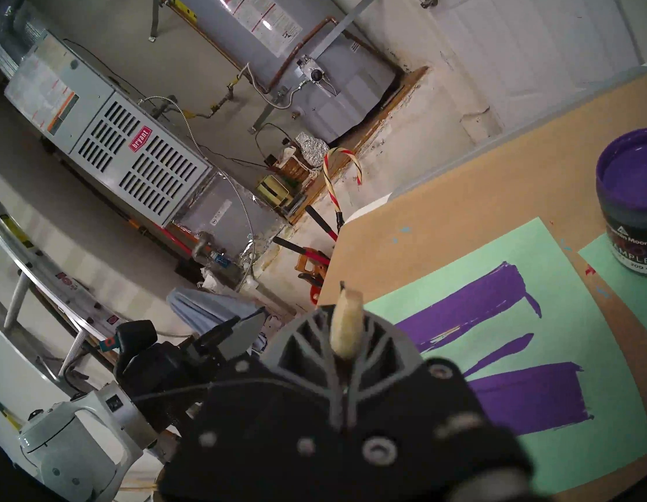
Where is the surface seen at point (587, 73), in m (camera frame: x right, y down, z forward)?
(1.000, -0.665, 0.786)

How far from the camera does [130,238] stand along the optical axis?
1485 millimetres

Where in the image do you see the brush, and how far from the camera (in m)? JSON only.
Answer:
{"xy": [346, 328], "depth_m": 0.093}

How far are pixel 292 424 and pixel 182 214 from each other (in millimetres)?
1503

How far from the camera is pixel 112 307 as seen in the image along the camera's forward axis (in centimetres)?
124.2

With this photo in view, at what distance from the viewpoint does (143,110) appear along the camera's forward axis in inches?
41.96

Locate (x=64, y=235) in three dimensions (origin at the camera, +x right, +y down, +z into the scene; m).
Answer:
(-1.130, -0.053, 1.092)

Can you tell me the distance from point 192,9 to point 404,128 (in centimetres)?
127.4

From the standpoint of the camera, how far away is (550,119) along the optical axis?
0.293 meters

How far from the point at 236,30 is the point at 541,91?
1.485 m

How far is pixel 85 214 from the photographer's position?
1.316 metres

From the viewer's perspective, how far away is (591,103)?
0.252 meters

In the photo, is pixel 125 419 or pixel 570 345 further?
pixel 125 419

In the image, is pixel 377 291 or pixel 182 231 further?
pixel 182 231

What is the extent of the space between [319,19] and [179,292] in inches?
55.50

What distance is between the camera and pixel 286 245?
1214 mm

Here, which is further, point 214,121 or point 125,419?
point 214,121

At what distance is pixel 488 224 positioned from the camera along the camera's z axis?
0.287 meters
